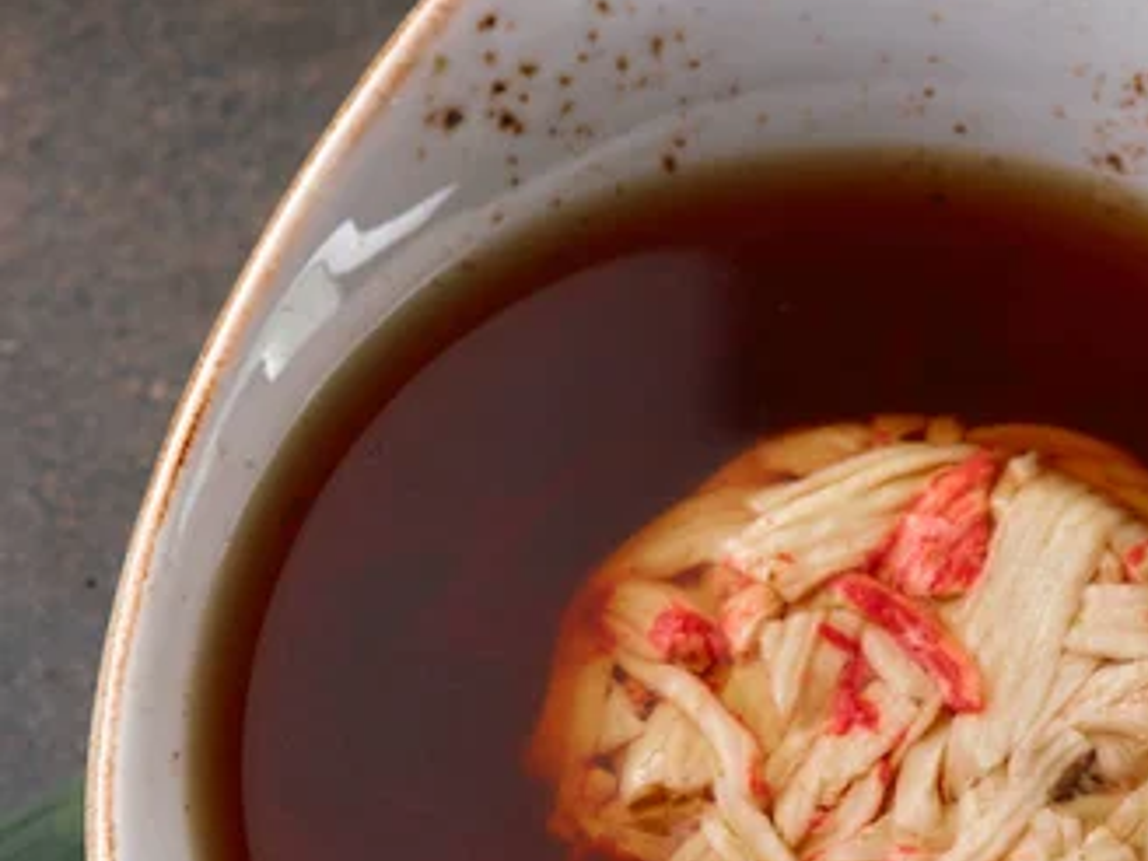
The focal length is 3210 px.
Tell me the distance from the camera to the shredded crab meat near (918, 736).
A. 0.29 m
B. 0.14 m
A. 0.29 m
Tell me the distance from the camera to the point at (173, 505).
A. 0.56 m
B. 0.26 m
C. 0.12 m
B. 0.26 m
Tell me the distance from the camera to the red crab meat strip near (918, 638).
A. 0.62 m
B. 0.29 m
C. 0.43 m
B. 0.29 m
